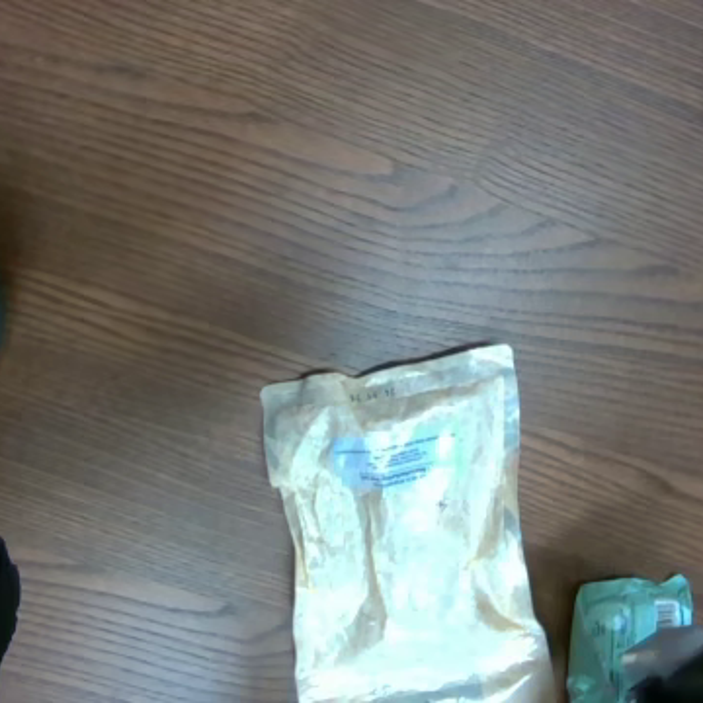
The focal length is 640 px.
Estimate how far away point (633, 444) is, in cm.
40.0
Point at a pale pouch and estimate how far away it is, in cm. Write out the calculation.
Position in the image: (393, 442)
Opposite edges: (296, 552), (519, 524)
Size in the image = √((519 − 296)² + (552 − 524)²) = 225 px
True size ≈ 13.5 cm
Depth = focal length × true size ÷ size in the image = 640 × 13.5 ÷ 225 = 38.4 cm
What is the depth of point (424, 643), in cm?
38.1
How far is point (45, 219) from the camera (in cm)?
35.4
